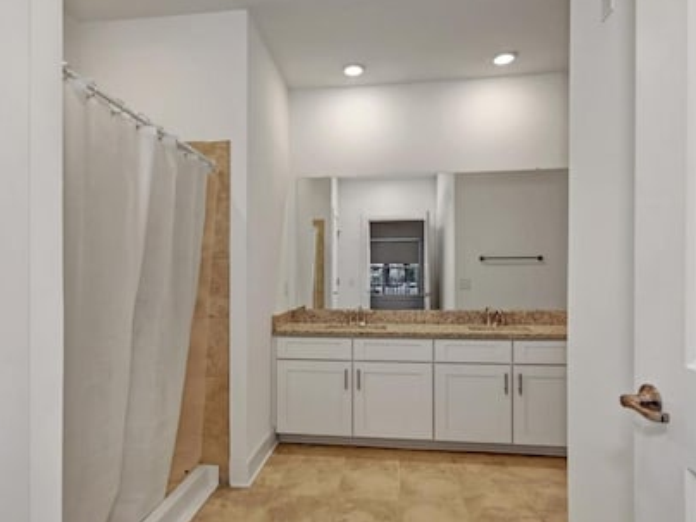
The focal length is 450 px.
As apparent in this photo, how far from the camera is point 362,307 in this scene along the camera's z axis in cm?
352

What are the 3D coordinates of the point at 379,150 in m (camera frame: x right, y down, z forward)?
(0.23, -0.82, 3.51)

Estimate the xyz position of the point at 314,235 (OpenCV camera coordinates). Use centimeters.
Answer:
(-27, -19, 354)

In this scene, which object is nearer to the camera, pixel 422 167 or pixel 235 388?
pixel 235 388

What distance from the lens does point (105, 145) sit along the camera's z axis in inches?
57.5

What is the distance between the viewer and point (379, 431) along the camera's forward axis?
2939 millimetres

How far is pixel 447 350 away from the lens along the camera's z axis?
9.63ft

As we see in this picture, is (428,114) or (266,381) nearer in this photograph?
(266,381)

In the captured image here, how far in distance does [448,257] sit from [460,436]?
1298mm

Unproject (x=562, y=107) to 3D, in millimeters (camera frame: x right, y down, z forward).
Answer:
(1519, -1073, 3370)

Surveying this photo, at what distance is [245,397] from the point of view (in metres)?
2.43

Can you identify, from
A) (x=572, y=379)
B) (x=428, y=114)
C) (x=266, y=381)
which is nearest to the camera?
(x=572, y=379)

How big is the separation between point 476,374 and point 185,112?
7.84 feet

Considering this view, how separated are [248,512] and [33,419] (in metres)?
1.43

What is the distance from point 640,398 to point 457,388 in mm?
2121

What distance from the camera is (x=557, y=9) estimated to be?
265cm

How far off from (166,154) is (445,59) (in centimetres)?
213

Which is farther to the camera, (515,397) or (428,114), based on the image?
(428,114)

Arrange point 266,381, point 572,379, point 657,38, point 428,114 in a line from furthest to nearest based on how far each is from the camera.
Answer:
point 428,114, point 266,381, point 572,379, point 657,38

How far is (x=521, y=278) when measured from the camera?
131 inches

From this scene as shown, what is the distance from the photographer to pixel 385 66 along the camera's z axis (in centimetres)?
324

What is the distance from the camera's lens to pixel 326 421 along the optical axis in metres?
2.95

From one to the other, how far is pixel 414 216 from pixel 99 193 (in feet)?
8.18
